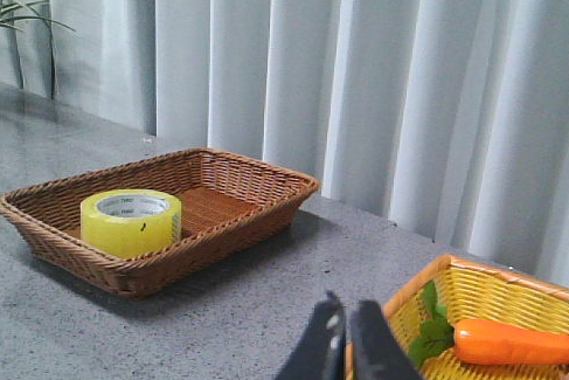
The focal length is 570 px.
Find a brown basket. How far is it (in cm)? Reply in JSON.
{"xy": [238, 198], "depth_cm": 85.5}
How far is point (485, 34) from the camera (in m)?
0.747
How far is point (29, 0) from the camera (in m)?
1.275
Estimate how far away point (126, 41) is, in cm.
111.4
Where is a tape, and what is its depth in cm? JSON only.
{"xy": [129, 223], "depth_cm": 62.7}
